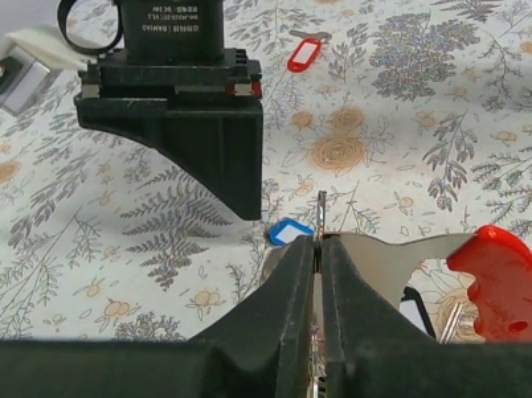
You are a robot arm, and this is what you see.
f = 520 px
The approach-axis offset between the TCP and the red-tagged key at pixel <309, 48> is 351 millimetres.
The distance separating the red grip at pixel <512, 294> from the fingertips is 74 millimetres.
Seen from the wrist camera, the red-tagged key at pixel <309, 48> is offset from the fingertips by 15 millimetres left.
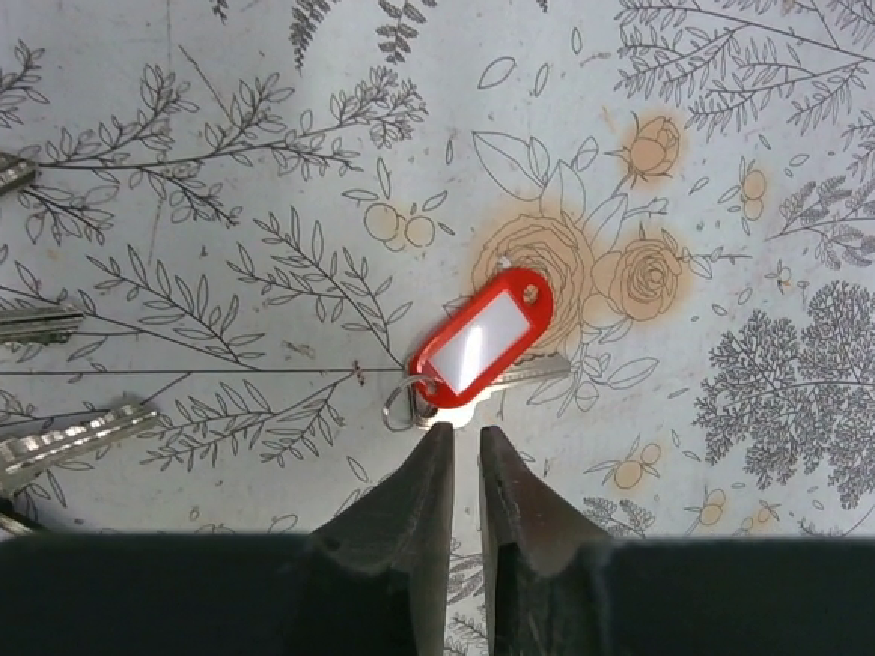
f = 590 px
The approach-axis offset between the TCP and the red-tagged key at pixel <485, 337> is 30 millimetres.
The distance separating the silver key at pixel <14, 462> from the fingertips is 101 millimetres.
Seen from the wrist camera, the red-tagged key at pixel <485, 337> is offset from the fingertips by 5 millimetres right.
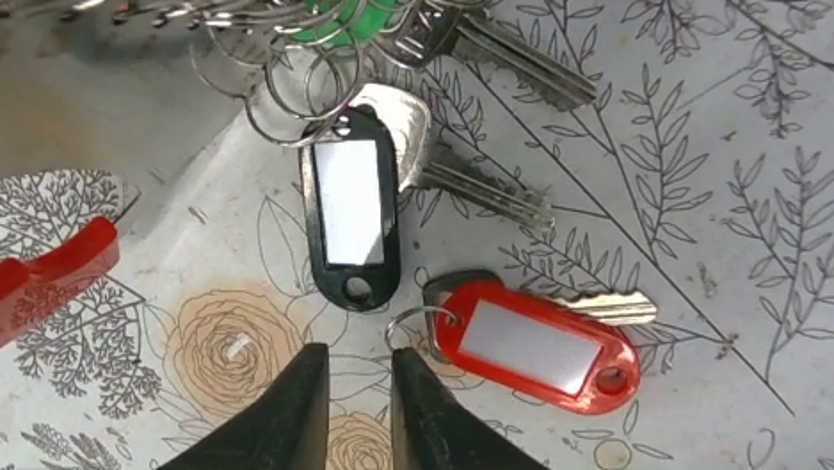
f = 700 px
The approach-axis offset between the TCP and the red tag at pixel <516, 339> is 12 millimetres.
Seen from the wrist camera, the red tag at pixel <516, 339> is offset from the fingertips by 37 millimetres right.
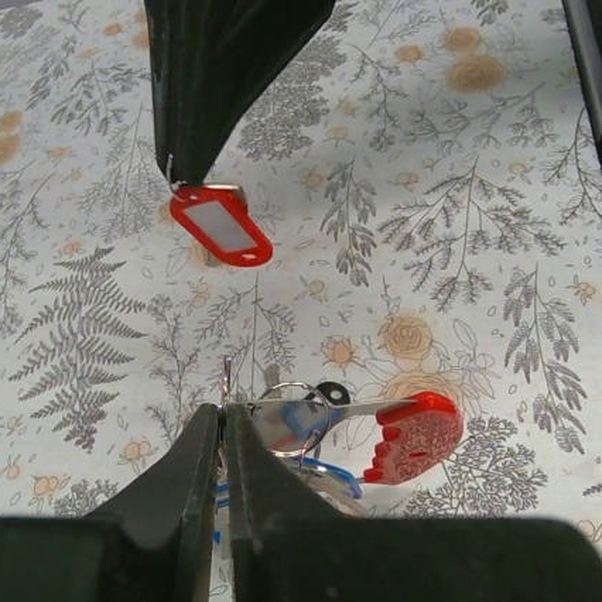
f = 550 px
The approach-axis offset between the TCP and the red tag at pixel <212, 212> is 58 millimetres.
